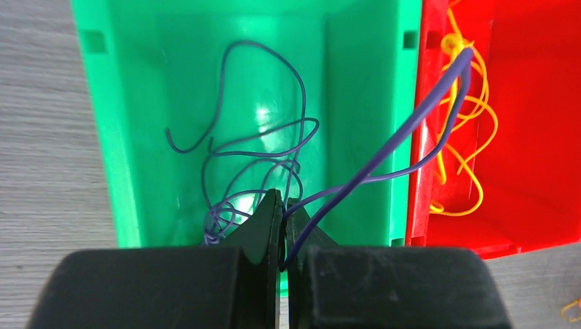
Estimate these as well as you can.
**Question:** Could you estimate how far the spot at pixel (148, 86) is from the camera? I need it in millimetres. Reply in plain English.
**Answer:** Roughly 131 millimetres.

**Question:** Can you measure the spot at pixel (170, 62) to the spot at pixel (523, 267)? I need it in millimetres. Reply in plain English.
**Answer:** roughly 341 millimetres

**Question:** At what distance from the camera does the spot at pixel (95, 94) appear? I need it in millimetres. Reply in plain English.
**Answer:** The camera is 96 millimetres from the spot at pixel (95, 94).

